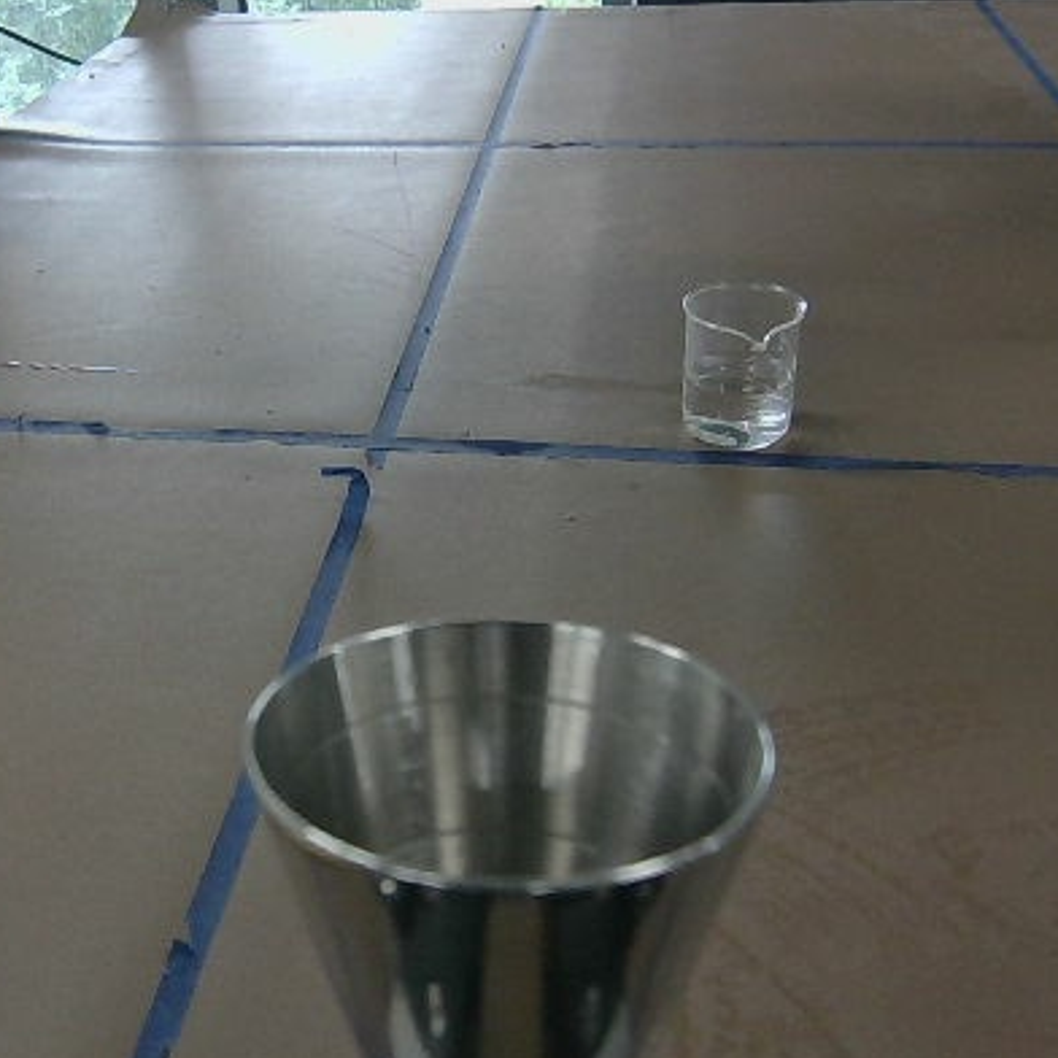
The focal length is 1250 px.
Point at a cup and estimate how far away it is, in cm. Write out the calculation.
Position in the image: (735, 336)
Edge pixels: (684, 367), (794, 367)
Size in pixels = 794 - 684 = 110 px
Real size ≈ 4.5 cm
Distance from the camera = focal length · real size / size in pixels = 1250 · 4.5 / 110 = 51.1 cm
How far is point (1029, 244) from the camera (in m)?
0.693
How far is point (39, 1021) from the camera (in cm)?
32.9
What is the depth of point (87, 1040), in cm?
32.3
